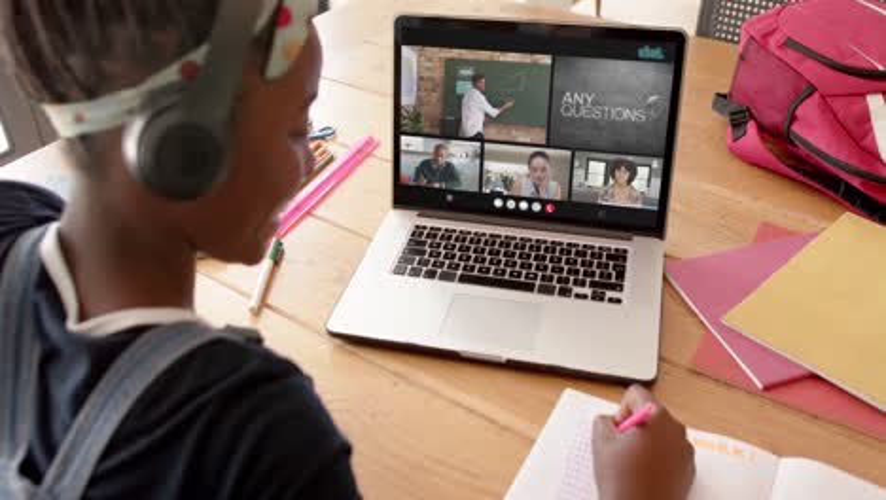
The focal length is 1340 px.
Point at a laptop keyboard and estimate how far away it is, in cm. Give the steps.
Location: (515, 264)
Endpoints: (402, 250), (625, 275)
Apparent size = √((625 - 402)² + (275 - 250)²) = 224 px
Real size ≈ 26.1 cm
Distance from the camera = focal length · real size / apparent size = 1340 · 26.1 / 224 = 156.1 cm
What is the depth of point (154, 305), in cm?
114.1
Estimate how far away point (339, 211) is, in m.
1.686
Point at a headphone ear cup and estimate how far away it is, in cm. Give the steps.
Location: (173, 150)
Endpoints: (142, 107), (207, 192)
Apparent size = √((207 - 142)² + (192 - 107)²) = 107 px
Real size ≈ 8.4 cm
Distance from the camera = focal length · real size / apparent size = 1340 · 8.4 / 107 = 105.2 cm
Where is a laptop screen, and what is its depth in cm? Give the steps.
Location: (538, 120)
Endpoints: (398, 108), (674, 135)
Apparent size = √((674 - 398)² + (135 - 108)²) = 277 px
Real size ≈ 32.6 cm
Distance from the camera = focal length · real size / apparent size = 1340 · 32.6 / 277 = 157.7 cm
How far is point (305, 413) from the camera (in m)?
1.127
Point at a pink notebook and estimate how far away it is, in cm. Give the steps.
Location: (729, 292)
Endpoints: (720, 254), (771, 385)
Apparent size = √((771 - 720)² + (385 - 254)²) = 141 px
Real size ≈ 16.2 cm
Distance from the camera = focal length · real size / apparent size = 1340 · 16.2 / 141 = 154.0 cm
